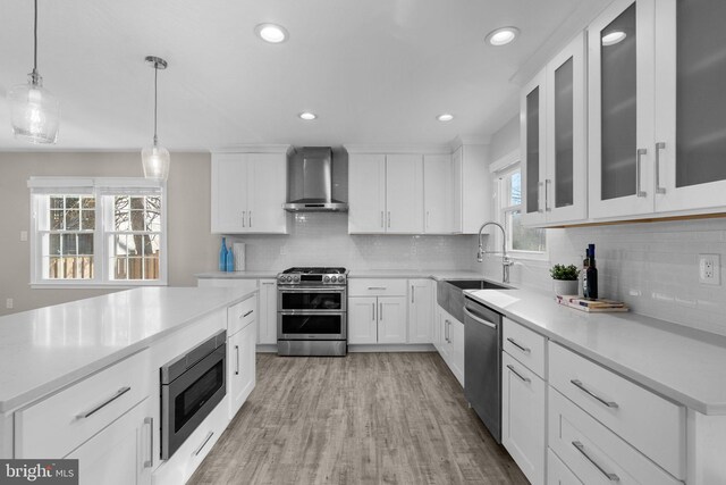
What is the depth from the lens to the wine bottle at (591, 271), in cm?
195.1
